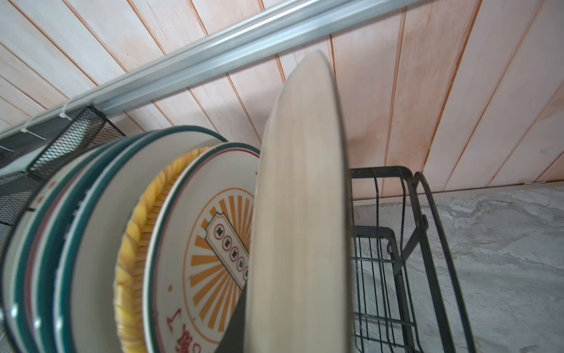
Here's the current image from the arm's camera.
Of the pale plate at (170, 288) and the spot at pixel (478, 153), which has the smaller depth?
pale plate at (170, 288)
How far into the scene is the spot at pixel (347, 74), counting from the camera (meters)?
0.261
At what distance from the camera does the spot at pixel (37, 131) appear (meters)?
0.326
Can you tell how far the spot at pixel (184, 212) is from the camera (meters)?
0.125
Quick one: the sunburst plate at (213, 244) or the spot at pixel (439, 56), which is farther out from the camera?
spot at pixel (439, 56)
